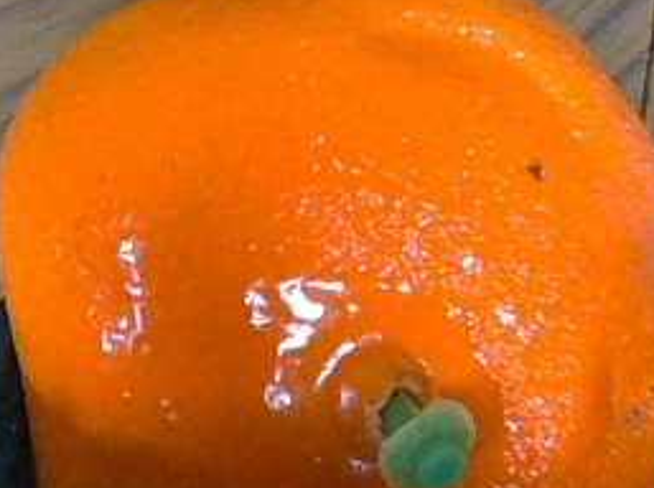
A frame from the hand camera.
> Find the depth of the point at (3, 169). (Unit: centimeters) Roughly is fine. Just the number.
9
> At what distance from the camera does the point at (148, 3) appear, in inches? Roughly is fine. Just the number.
4
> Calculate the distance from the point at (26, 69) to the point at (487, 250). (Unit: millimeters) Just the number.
76
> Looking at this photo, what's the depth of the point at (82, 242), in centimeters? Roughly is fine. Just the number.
8
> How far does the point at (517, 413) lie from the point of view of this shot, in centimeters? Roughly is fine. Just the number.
8
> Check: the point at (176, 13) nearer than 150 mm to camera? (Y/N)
Y
